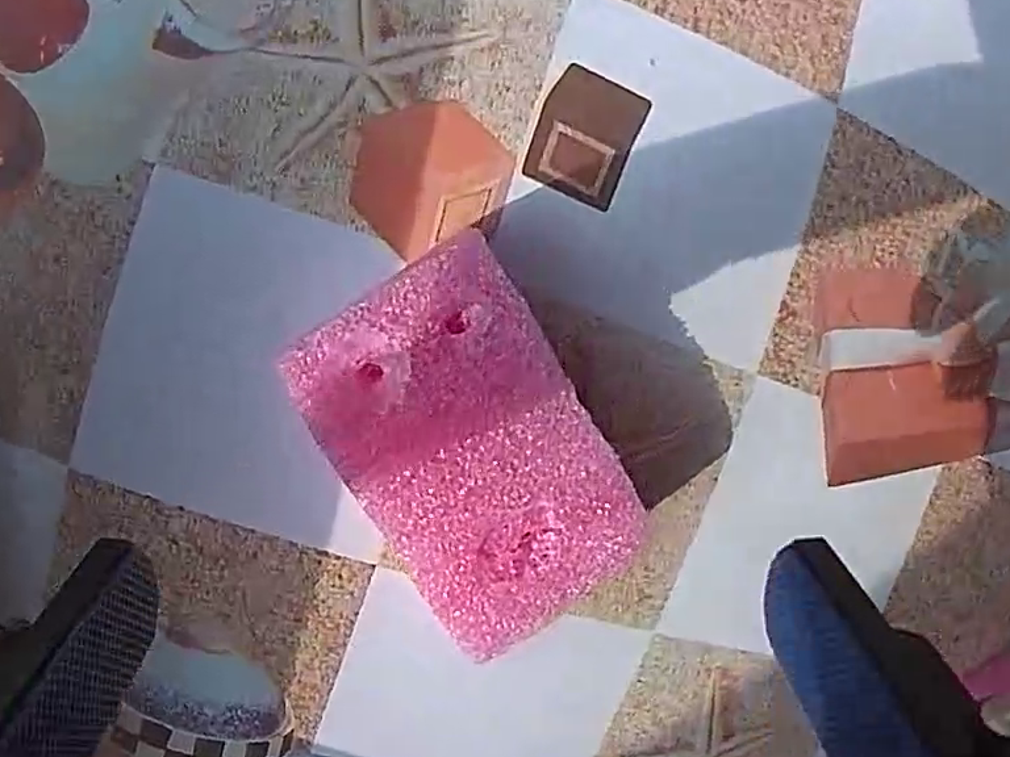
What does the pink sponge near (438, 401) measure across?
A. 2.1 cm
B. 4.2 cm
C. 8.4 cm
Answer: B
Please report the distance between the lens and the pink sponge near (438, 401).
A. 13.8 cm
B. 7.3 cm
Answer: A
